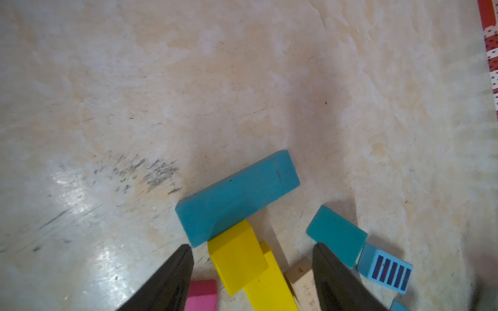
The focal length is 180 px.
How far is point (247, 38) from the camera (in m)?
0.141
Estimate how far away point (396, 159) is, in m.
0.193
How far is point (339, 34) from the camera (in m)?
0.168
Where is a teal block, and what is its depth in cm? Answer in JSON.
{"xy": [331, 230], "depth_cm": 15.2}
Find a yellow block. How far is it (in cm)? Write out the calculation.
Pixel: (236, 253)
Endpoints: (216, 269), (259, 246)
Span in the image = √((259 - 216)² + (269 - 246)²) = 49 px
Real span ≈ 3.0 cm
Distance from the camera = focal length · real span / span in the image = 180 · 3.0 / 49 = 11.0 cm
